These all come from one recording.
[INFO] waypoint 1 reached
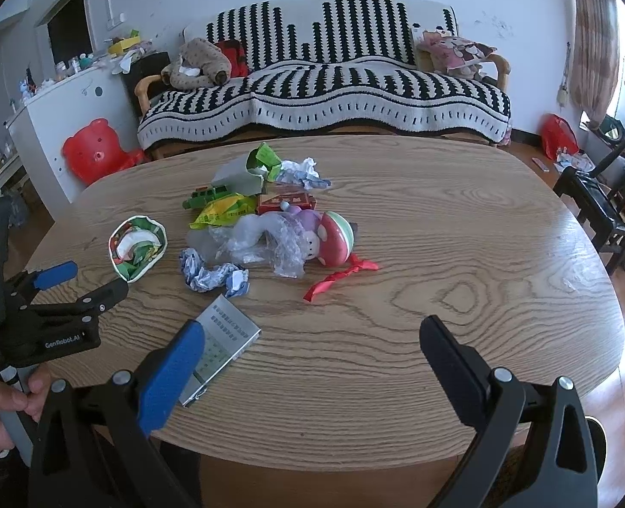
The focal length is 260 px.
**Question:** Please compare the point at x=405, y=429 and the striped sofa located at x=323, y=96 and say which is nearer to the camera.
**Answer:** the point at x=405, y=429

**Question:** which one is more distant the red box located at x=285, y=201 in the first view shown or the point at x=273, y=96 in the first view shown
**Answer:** the point at x=273, y=96 in the first view shown

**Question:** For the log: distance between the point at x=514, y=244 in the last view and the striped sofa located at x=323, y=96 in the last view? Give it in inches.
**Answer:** 32.0 inches

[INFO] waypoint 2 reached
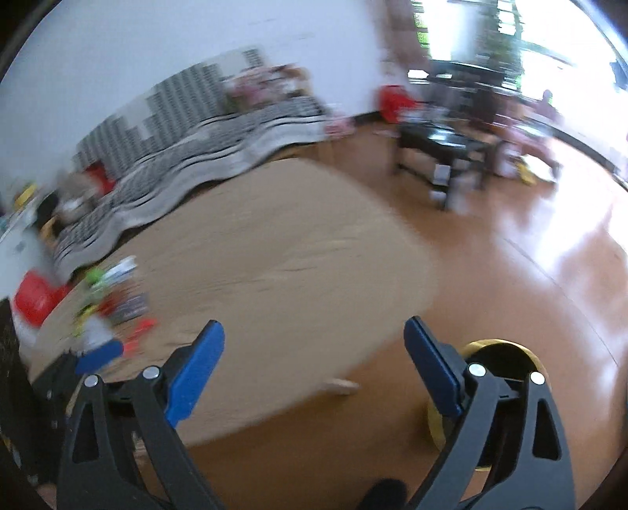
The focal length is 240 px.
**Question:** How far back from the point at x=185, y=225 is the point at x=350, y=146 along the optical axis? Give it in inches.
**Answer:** 42.6 inches

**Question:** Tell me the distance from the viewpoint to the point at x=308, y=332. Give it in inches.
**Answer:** 9.8 inches

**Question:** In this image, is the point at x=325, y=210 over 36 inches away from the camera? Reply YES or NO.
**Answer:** NO

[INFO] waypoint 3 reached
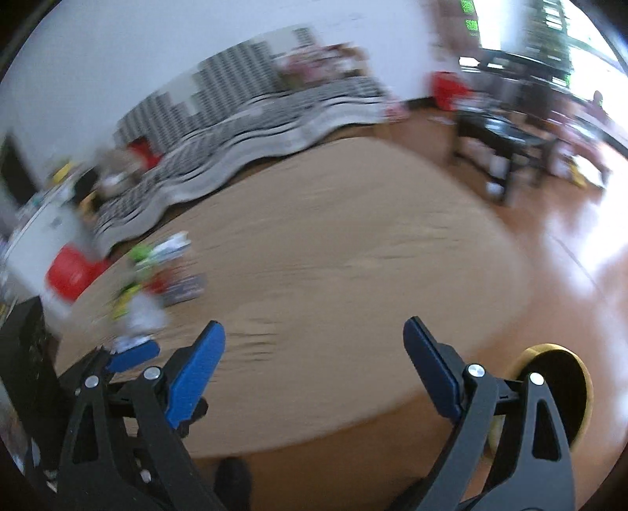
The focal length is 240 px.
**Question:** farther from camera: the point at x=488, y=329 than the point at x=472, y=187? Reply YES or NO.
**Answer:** NO

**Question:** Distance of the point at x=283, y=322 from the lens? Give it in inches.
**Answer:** 10.3 inches

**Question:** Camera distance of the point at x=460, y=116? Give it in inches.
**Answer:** 32.7 inches

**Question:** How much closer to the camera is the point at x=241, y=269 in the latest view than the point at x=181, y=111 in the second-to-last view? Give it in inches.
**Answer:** 29.6 inches

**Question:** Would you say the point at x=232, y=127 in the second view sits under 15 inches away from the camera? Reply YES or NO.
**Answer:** NO

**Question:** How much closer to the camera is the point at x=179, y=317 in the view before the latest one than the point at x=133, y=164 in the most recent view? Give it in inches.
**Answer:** 26.1 inches

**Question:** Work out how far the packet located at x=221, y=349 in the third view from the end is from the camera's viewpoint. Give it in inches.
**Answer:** 8.3 inches

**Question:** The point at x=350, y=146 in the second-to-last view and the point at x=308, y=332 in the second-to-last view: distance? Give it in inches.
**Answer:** 62.4 inches

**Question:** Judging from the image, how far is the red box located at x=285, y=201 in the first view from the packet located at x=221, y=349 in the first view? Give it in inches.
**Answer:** 6.4 inches

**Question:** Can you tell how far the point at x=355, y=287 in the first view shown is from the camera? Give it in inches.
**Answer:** 10.2 inches

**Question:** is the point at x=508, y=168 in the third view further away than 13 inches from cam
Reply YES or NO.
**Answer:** YES

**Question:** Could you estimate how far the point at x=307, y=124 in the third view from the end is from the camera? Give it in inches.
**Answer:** 35.2 inches

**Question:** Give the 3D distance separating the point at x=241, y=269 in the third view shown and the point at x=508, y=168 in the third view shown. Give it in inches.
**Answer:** 39.4 inches

